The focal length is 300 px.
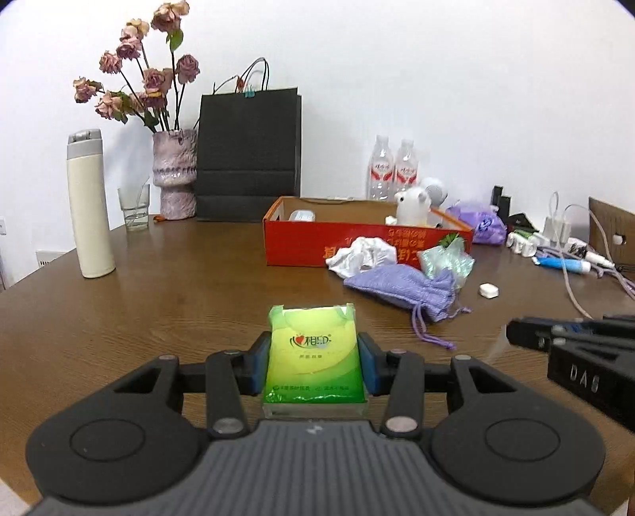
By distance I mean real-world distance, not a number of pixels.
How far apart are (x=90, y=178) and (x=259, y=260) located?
0.975ft

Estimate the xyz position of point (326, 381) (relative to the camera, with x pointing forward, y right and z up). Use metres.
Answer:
(0.124, 0.005, -0.051)

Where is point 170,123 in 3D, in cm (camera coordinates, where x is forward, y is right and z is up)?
(69.4, -41.1, 40.3)

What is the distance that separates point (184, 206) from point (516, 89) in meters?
1.03

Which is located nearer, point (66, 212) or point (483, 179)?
point (483, 179)

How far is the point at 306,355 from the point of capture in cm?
13.5

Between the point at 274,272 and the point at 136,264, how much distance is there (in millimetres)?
238

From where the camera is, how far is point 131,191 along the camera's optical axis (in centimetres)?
58.3

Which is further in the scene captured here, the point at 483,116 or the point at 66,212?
the point at 66,212

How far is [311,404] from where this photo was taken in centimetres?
11.8

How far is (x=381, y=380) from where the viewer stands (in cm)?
9.8

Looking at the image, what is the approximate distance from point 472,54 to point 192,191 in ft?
2.90

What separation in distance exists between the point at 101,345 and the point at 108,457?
0.26 meters

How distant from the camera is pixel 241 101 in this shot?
1.995 feet

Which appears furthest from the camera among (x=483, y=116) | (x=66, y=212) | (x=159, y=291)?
(x=66, y=212)

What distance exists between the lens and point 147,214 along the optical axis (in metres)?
0.63

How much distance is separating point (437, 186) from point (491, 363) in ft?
1.84

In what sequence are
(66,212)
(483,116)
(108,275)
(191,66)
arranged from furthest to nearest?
(66,212)
(483,116)
(191,66)
(108,275)

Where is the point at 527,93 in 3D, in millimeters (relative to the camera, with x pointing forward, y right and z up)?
(620, 651, 532)

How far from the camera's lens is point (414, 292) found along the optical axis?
30.9 centimetres

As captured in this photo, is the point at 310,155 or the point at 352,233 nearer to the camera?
the point at 352,233

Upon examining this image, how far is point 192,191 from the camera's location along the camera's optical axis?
717mm

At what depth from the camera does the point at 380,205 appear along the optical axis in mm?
624
